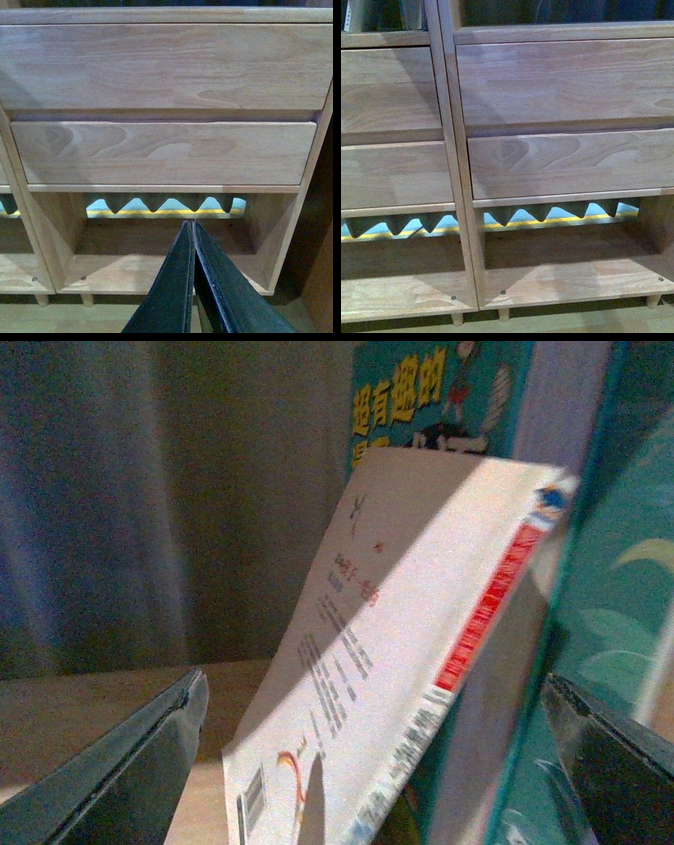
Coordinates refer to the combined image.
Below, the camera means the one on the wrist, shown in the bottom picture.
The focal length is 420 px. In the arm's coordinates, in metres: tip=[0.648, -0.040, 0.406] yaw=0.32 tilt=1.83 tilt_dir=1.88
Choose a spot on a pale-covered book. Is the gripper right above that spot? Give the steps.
Pale-covered book: pixel (401, 603)
Where the gripper would land: (368, 831)
Error right in the image ≈ 0.012 m
Error up in the image ≈ 0.034 m
Image right, in the arm's axes = (cos(yaw), sin(yaw)) = (cos(0.32), sin(0.32)) = (0.949, 0.315)
Image up, in the arm's axes = (-sin(yaw), cos(yaw)) = (-0.315, 0.949)
Move = error right × image right + error up × image up = 0.012 × (0.949, 0.315) + 0.034 × (-0.315, 0.949) = (0.001, 0.036) m
Target = tip + move = (0.648, -0.040) + (0.001, 0.036) = (0.649, -0.004) m
Length of the move = √(0.001² + 0.036²) = 0.036 m
Lined up (within 0.02 m)? 0.036 ≥ 0.02, so no
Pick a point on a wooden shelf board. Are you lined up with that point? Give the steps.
Wooden shelf board: pixel (96, 703)
Where the gripper would land: (368, 831)
Error right in the image ≈ -0.201 m
Error up in the image ≈ 0.214 m
Image right, in the arm's axes = (cos(yaw), sin(yaw)) = (cos(0.32), sin(0.32)) = (0.949, 0.315)
Image up, in the arm's axes = (-sin(yaw), cos(yaw)) = (-0.315, 0.949)
Move = error right × image right + error up × image up = -0.201 × (0.949, 0.315) + 0.214 × (-0.315, 0.949) = (-0.258, 0.140) m
Target = tip + move = (0.648, -0.040) + (-0.258, 0.140) = (0.390, 0.100) m
Length of the move = √((-0.258)² + 0.140²) = 0.294 m
Lined up (within 0.02 m)? 0.294 ≥ 0.02, so no
